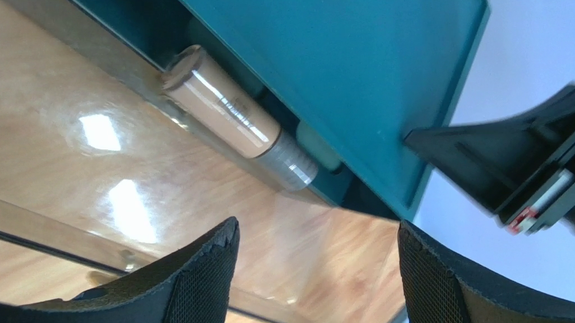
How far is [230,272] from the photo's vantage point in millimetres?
137

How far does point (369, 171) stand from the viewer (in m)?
0.232

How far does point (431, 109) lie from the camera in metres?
0.287

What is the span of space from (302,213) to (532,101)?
0.350 meters

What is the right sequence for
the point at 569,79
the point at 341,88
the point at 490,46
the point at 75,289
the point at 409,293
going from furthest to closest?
1. the point at 490,46
2. the point at 569,79
3. the point at 75,289
4. the point at 341,88
5. the point at 409,293

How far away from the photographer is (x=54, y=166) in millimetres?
262

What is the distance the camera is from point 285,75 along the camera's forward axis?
0.183m

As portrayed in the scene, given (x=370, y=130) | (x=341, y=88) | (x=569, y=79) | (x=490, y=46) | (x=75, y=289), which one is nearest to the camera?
(x=341, y=88)

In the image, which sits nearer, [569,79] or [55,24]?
[55,24]

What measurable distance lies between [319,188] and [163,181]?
0.429 ft

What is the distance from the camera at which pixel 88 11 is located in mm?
198

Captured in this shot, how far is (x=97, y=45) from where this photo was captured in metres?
0.270

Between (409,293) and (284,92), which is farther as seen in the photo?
(284,92)

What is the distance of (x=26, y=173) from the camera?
252 mm

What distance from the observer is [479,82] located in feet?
1.653

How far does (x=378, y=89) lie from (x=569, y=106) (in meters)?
0.118

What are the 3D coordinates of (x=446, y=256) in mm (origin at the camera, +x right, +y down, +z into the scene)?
(46, 27, 99)

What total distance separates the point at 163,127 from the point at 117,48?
6.6 centimetres

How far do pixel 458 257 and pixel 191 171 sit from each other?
0.266 meters

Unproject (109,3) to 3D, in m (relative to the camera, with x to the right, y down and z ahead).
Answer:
(-0.093, -0.083, 0.204)

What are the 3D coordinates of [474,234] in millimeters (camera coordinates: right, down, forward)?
(331, 129, 610)

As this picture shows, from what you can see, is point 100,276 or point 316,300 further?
point 316,300

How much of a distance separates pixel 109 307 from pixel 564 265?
0.659 m
